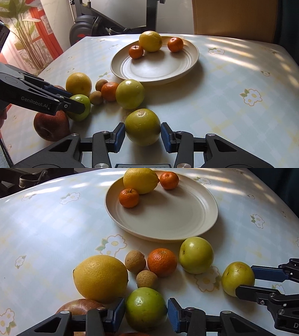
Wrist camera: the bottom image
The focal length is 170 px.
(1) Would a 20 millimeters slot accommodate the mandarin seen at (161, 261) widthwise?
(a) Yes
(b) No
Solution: b
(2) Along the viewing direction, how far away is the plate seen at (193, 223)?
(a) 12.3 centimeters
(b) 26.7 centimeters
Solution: b
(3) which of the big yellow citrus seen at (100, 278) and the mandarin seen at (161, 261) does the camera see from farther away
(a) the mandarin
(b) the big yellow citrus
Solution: a
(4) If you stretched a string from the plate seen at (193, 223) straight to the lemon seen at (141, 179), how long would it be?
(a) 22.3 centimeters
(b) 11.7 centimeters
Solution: b
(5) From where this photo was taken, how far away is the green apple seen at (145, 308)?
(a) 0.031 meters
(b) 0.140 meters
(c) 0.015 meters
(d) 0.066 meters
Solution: b
